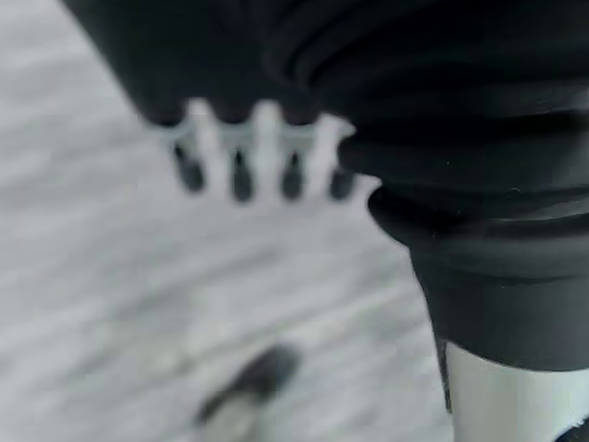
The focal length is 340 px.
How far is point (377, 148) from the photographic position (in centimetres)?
8.0

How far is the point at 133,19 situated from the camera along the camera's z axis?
0.343 feet

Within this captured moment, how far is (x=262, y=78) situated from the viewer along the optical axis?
0.421 feet

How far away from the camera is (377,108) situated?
0.077 m

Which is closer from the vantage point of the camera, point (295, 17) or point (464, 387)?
point (295, 17)

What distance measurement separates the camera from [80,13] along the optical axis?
106 millimetres

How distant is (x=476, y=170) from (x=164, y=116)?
0.412 feet

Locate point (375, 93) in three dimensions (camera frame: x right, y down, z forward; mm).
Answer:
(17, -27, 75)

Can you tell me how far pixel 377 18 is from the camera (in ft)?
0.215

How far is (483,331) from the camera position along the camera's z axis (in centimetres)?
9.1

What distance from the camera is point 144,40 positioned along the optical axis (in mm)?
112

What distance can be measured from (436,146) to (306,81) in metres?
0.047

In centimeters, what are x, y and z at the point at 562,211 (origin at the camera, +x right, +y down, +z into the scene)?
(5.2, -0.2, 6.9)

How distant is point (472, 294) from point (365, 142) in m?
0.049

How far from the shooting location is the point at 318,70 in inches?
3.25

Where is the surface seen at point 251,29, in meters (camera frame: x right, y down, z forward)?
(-0.013, -0.055, 0.104)

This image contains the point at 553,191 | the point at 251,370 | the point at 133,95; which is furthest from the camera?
the point at 251,370

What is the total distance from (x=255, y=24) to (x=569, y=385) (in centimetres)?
12.7

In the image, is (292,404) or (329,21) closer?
(329,21)

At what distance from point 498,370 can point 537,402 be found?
13 millimetres

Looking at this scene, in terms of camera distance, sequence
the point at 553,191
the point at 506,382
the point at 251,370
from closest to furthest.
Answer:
the point at 553,191 → the point at 506,382 → the point at 251,370

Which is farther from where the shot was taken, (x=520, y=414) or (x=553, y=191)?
(x=520, y=414)
